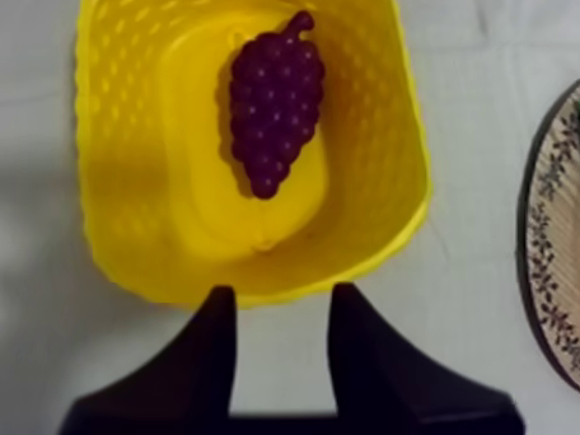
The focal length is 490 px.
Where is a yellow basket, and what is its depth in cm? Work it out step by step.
Location: (117, 173)
Opposite edges: (76, 132), (424, 132)
Span in pixels = 424 - 76 = 348 px
Physical span ≈ 19.3 cm
Distance from the camera = focal length × physical span / span in pixels = 490 × 19.3 / 348 = 27.2 cm
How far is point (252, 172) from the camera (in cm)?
33.3
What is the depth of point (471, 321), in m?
0.358
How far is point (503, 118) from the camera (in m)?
0.370
